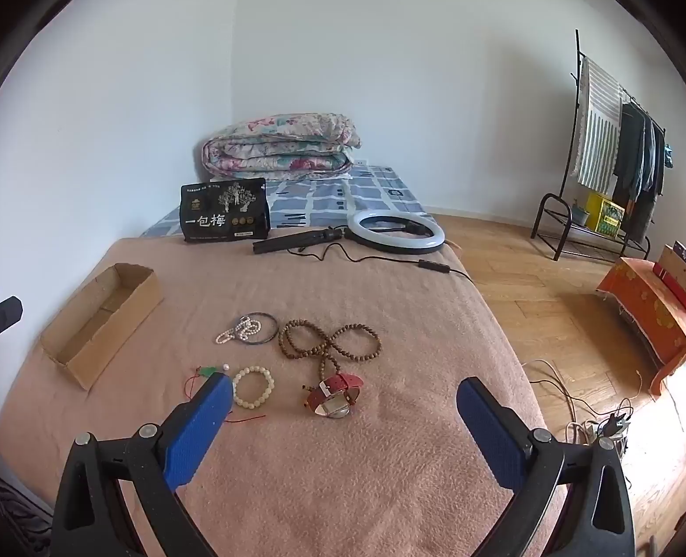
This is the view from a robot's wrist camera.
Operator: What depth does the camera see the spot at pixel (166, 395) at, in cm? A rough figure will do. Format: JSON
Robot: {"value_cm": 28}
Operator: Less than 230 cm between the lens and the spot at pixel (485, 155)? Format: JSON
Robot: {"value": true}
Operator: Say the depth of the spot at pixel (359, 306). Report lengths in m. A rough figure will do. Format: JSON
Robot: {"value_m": 0.45}
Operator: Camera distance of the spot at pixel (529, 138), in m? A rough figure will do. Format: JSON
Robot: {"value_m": 1.41}
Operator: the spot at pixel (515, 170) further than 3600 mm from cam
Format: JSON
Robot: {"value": false}
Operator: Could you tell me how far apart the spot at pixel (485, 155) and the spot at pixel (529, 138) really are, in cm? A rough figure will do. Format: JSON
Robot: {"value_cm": 42}
